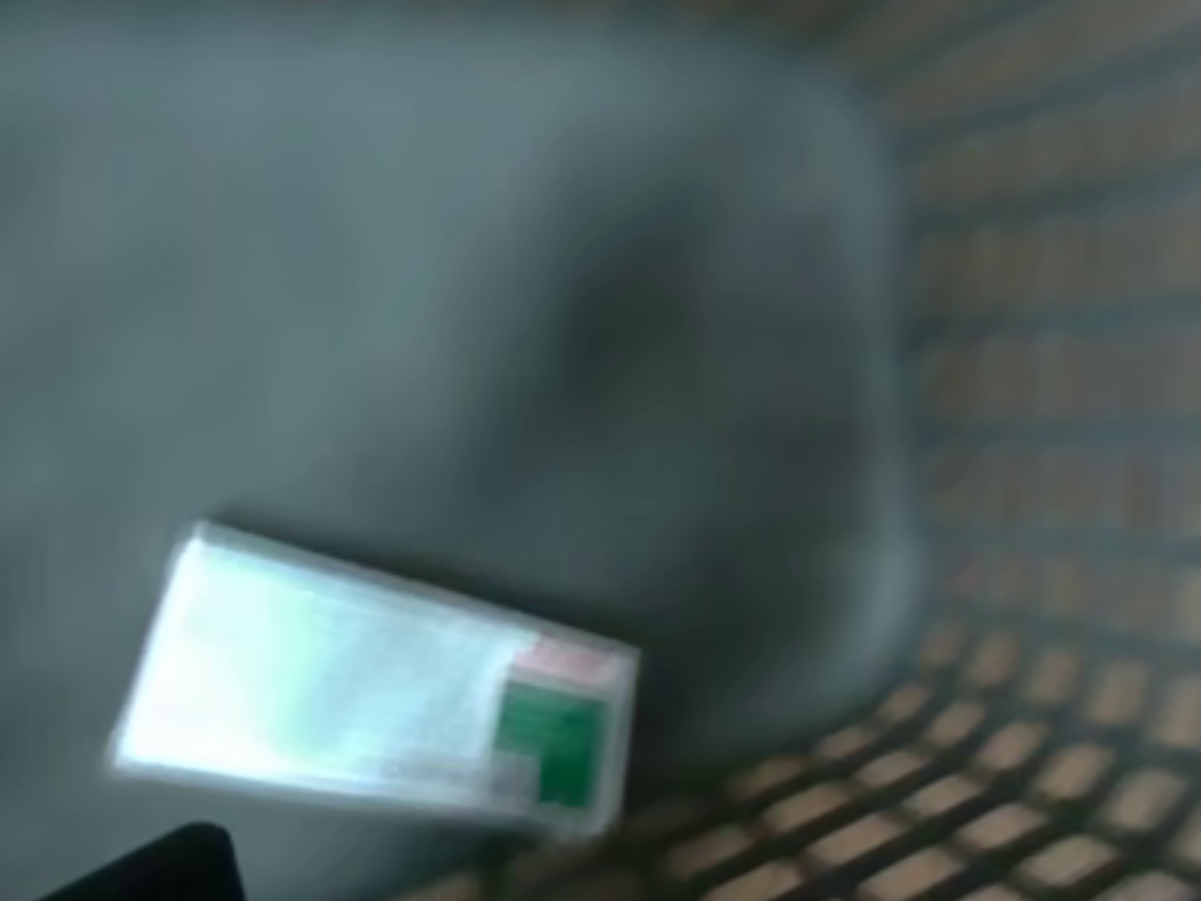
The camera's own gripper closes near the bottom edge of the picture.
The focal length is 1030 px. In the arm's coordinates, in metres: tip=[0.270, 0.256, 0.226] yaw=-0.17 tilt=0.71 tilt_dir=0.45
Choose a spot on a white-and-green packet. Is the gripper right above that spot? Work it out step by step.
White-and-green packet: pixel (380, 684)
Where the gripper would land: (280, 611)
Offset right in the picture ~ 0.024 m
Offset up in the picture ~ -0.020 m
Picture right, in the arm's axes = (cos(yaw), sin(yaw)) = (cos(-0.17), sin(-0.17)) = (0.986, -0.169)
Picture up, in the arm's axes = (-sin(yaw), cos(yaw)) = (0.169, 0.986)
Move = offset right * picture right + offset up * picture up = 0.024 * (0.986, -0.169) + (-0.020) * (0.169, 0.986) = (0.020, -0.024) m
Goal = tip + move = (0.270, 0.256) + (0.020, -0.024) = (0.290, 0.232) m
Length of the move = sqrt(0.020**2 + (-0.024)**2) = 0.031 m
Lined up (within 0.02 m)? 0.031 >= 0.02, so no
